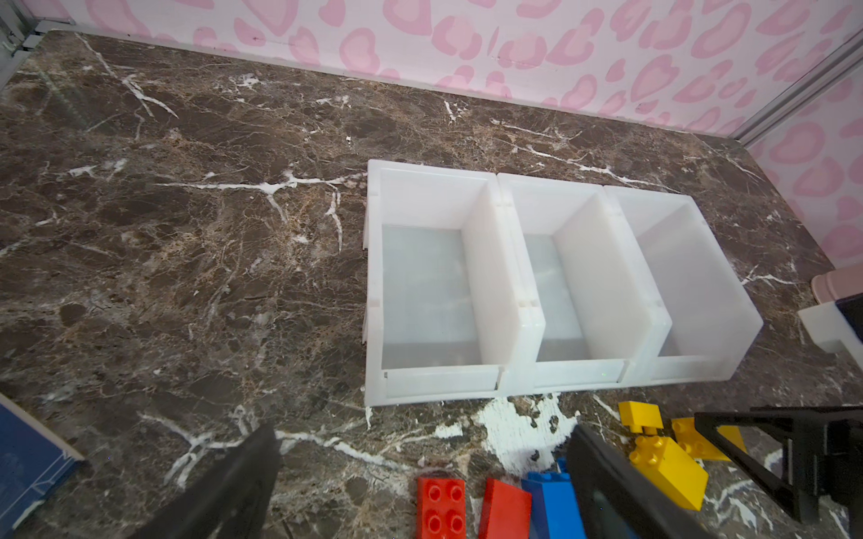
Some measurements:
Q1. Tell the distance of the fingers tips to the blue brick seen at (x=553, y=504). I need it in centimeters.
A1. 19.6cm

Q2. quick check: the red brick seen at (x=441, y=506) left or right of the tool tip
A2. Right

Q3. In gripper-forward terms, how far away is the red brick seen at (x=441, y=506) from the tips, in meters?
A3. 0.060m

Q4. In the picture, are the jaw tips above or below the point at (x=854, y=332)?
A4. Below

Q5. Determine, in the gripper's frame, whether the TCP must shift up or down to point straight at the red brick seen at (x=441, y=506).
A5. Down

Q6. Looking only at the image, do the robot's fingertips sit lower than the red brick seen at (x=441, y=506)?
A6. No

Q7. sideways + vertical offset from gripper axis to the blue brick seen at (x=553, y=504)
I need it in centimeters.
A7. 9.9cm right, then 15.6cm down

